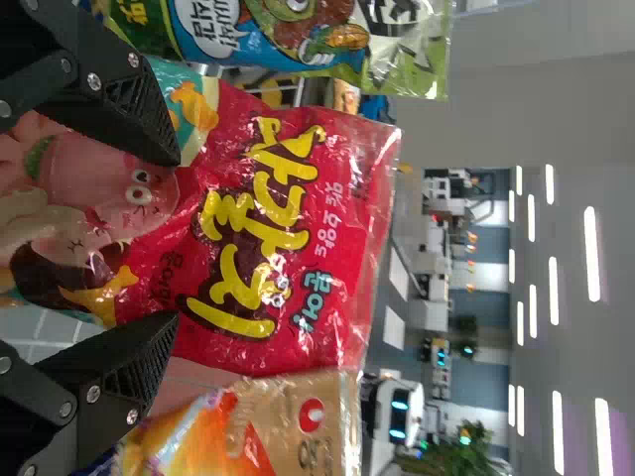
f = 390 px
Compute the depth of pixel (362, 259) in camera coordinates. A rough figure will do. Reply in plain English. Looks like 179 mm.
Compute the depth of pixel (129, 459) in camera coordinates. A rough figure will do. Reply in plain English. Looks like 142 mm.
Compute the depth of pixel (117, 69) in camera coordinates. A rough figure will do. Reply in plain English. Looks like 123 mm.
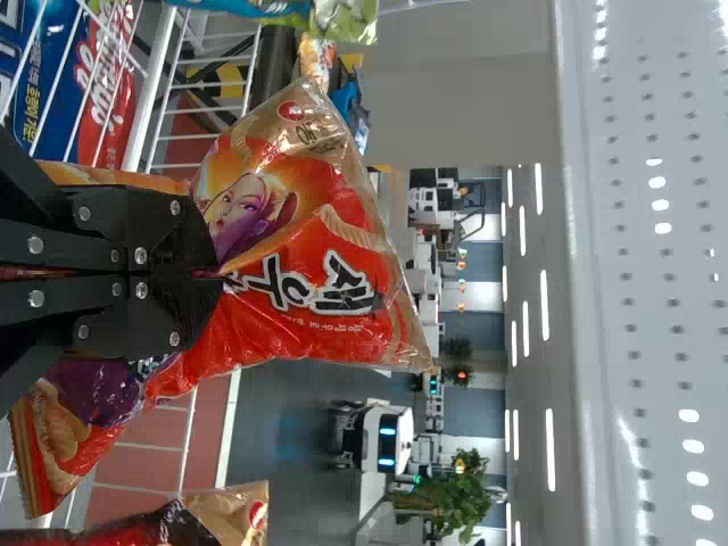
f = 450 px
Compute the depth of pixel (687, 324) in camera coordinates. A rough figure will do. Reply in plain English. Looks like 261 mm.
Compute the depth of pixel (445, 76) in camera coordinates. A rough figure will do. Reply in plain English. Looks like 1783 mm.
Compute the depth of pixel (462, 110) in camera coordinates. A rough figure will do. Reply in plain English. Looks like 1933 mm.
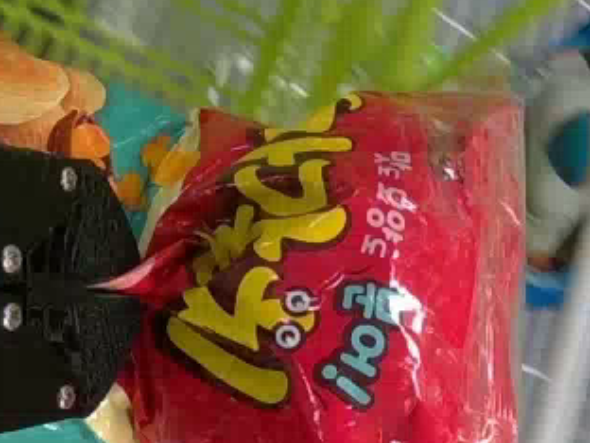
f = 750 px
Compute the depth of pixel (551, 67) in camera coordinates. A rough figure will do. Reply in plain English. Looks like 529 mm.
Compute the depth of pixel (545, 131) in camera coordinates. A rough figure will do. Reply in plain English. Looks like 511 mm.
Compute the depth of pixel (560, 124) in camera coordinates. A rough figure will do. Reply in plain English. Looks like 504 mm.
